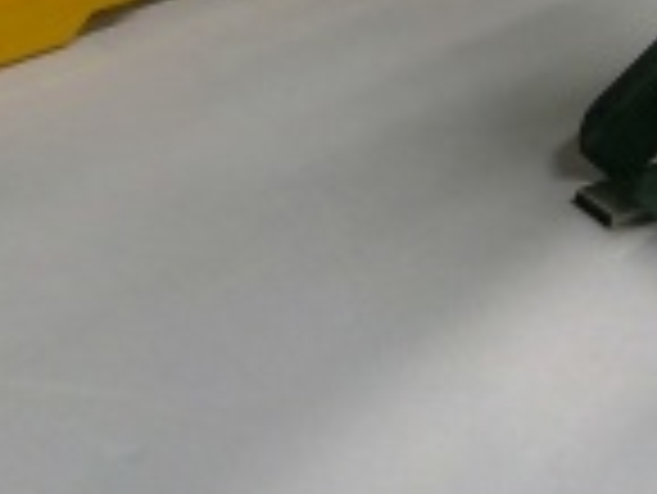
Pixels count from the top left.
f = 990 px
Range to the spot at pixel 138,441 (cm)? Number only.
17.7
In this photo, does the spot at pixel 283,469 lie less than 30 cm from the point the shot was taken from?
Yep
Could you check if the spot at pixel 518,360 is closer to the camera than 30 cm?
Yep
Okay, the spot at pixel 328,120 versus the spot at pixel 124,491: which one's closer to the camera?
spot at pixel 124,491
What distance separates the spot at pixel 577,219 from the camera (cm)? Number only.
26.1
Is distance camera to the spot at pixel 296,111 smaller than 10 cm?
Nope
dist the spot at pixel 124,491 to the spot at pixel 577,219 (cm)? Number only.
14.1
